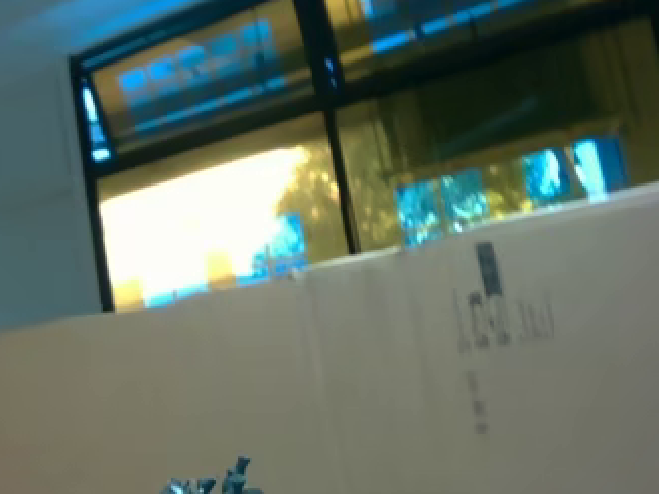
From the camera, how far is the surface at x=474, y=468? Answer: The depth is 81 centimetres.
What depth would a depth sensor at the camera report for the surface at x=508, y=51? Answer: That's 267 centimetres.
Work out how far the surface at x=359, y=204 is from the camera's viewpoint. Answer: That's 279 centimetres.
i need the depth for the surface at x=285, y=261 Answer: The surface at x=285, y=261 sits about 283 centimetres away.
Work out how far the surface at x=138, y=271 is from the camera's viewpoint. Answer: Maybe 296 centimetres.
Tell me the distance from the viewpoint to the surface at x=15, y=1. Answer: Approximately 271 centimetres.
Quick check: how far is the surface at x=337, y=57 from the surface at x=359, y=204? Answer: Around 62 centimetres, point to point.
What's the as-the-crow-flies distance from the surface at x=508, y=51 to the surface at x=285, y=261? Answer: 120 centimetres or so.
